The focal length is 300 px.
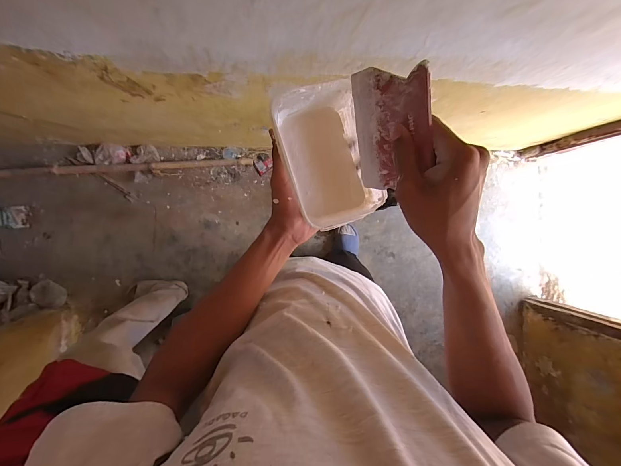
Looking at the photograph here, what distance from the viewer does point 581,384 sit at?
128.2 cm

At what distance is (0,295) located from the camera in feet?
3.959

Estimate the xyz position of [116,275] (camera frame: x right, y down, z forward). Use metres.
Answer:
(-0.858, 0.188, 1.311)

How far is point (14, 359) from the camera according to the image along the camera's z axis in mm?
1026

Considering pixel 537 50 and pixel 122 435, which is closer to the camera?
pixel 122 435

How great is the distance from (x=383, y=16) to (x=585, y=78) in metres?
0.631

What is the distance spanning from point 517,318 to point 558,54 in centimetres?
135.1

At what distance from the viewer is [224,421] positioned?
22.3cm

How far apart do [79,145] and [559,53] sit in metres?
1.671

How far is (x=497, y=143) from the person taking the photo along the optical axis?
1.473m

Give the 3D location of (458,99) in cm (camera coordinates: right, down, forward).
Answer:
(45.4, -41.1, 91.0)

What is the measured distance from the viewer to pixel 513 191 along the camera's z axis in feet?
5.020

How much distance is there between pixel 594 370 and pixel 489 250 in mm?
637

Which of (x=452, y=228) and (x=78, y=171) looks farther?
(x=78, y=171)

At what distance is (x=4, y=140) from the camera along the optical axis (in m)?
1.139

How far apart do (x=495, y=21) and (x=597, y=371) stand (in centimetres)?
143.8

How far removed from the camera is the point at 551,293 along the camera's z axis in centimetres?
161.2

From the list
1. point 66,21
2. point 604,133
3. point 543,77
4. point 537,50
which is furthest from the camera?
point 604,133

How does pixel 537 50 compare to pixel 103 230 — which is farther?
pixel 103 230

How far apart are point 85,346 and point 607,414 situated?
185.6 centimetres

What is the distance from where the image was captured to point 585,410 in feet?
4.183

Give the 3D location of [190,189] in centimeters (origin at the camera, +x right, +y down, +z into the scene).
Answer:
(-55.4, -20.1, 136.4)

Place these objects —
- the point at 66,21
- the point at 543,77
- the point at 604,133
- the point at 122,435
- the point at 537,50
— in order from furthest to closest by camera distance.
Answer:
the point at 604,133, the point at 543,77, the point at 537,50, the point at 66,21, the point at 122,435
